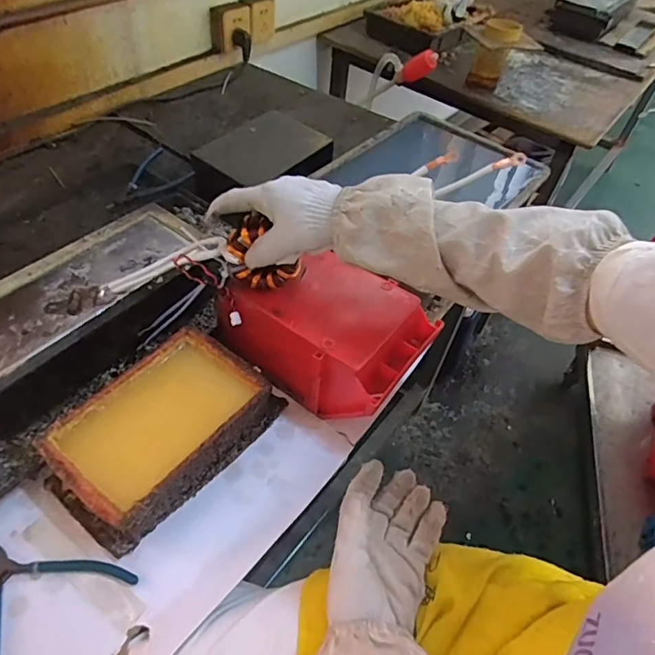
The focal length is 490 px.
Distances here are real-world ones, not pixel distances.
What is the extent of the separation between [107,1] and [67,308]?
70.1 cm

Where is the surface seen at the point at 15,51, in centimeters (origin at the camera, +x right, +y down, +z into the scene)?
(-54.3, -48.1, 85.4)

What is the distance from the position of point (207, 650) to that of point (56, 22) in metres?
1.02

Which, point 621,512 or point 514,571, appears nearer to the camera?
point 514,571

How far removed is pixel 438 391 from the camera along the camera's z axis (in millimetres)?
1561

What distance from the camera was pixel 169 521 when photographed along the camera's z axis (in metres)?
0.49

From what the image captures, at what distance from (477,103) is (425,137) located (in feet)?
1.37

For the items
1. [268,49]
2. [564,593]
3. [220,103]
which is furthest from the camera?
[268,49]

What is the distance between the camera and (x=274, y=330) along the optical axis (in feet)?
1.77

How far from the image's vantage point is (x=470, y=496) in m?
1.35

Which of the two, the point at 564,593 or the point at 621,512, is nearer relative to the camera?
the point at 564,593

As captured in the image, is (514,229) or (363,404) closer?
(514,229)

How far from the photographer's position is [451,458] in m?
1.43

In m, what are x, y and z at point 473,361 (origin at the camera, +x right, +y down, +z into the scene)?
(0.492, 0.115, 1.650)

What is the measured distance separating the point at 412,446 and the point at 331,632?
42.63 inches

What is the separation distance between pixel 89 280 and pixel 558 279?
1.672 feet

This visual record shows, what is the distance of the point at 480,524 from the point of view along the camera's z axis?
50.27 inches

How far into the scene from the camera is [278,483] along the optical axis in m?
0.52

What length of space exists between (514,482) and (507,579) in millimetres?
1052

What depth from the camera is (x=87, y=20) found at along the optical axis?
3.010 ft

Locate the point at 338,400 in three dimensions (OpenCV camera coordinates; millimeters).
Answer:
(13, 81, 540)

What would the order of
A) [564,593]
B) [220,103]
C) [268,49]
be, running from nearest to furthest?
[564,593]
[220,103]
[268,49]

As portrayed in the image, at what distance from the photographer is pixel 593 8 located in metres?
1.50
